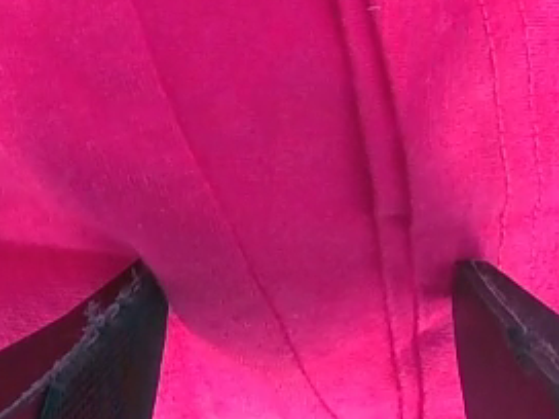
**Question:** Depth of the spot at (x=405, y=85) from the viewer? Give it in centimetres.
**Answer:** roughly 13.1 cm

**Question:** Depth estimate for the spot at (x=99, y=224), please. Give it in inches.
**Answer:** roughly 5.4 in

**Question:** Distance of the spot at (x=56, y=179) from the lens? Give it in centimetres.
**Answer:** roughly 12.9 cm

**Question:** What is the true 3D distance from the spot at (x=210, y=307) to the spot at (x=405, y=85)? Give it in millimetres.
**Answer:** roughly 52 mm

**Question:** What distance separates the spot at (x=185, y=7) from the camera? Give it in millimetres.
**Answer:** roughly 126 mm

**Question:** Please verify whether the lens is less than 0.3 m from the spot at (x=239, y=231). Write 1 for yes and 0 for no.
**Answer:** 1

